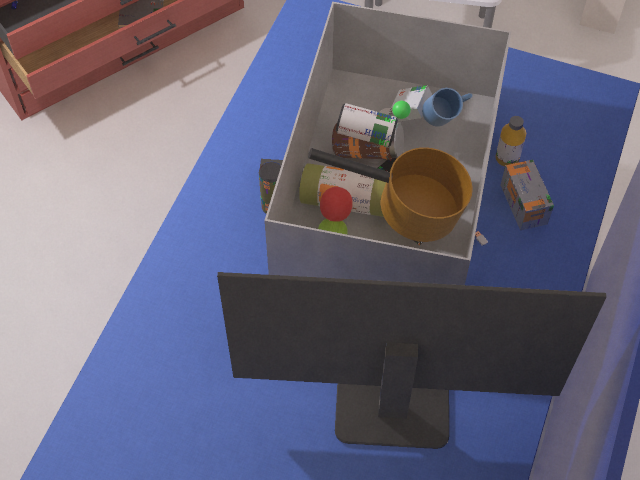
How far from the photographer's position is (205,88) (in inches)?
141.59

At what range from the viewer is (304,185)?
222.3 centimetres

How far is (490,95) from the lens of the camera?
2.45 m

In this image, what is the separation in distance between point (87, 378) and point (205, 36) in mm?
1938

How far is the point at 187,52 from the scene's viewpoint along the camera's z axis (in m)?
3.69

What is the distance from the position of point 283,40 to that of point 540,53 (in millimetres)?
1437

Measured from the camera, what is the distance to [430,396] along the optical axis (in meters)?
2.04

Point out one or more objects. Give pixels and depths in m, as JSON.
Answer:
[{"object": "mug", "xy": [443, 106], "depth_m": 2.312}]

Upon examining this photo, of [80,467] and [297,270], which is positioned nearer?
[80,467]

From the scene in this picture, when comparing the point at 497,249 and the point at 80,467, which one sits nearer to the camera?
the point at 80,467

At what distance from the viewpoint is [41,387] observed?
2.99m

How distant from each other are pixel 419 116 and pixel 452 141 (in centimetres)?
12.6

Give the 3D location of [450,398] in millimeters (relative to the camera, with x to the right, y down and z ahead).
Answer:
(256, 311, 2048)

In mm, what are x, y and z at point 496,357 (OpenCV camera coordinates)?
(309, 206, 1828)

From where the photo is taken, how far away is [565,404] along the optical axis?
255.3cm

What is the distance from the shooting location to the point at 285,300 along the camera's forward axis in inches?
66.95

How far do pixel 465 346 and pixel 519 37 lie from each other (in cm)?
218.1

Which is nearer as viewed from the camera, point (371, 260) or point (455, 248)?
point (371, 260)
